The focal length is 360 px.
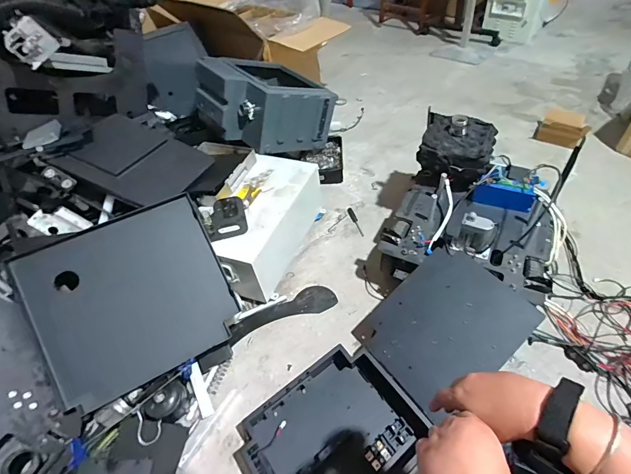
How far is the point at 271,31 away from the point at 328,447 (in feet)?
4.713

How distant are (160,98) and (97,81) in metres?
0.495

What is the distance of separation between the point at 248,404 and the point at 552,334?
2.604 ft

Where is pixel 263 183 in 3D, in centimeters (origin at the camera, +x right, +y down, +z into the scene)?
(-15.2, -16.4, 111.9)

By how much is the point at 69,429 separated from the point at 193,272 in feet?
1.324

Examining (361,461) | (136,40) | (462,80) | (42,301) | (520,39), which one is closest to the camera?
(361,461)

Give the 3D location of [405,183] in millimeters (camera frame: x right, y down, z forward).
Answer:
(354, -206, 1345)

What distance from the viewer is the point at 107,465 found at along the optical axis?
31.35 inches

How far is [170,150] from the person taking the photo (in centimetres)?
109.4

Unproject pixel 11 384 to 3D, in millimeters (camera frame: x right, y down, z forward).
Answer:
(-607, 296, 819)

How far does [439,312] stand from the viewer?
2.723 feet

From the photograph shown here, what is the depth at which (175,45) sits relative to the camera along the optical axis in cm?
149.4

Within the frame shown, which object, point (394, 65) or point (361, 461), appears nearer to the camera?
point (361, 461)

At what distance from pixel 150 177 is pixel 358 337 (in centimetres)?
71.3

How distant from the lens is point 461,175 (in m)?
0.998

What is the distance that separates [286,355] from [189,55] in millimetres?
1272

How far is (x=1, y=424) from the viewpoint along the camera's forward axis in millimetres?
793

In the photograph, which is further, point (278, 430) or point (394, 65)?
point (394, 65)

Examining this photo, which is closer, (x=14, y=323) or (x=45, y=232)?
(x=14, y=323)

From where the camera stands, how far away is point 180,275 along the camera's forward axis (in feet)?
3.143

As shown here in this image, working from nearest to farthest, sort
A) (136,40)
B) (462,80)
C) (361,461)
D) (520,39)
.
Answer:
(361,461), (136,40), (462,80), (520,39)

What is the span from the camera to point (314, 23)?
4.781ft

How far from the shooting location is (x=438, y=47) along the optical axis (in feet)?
6.567
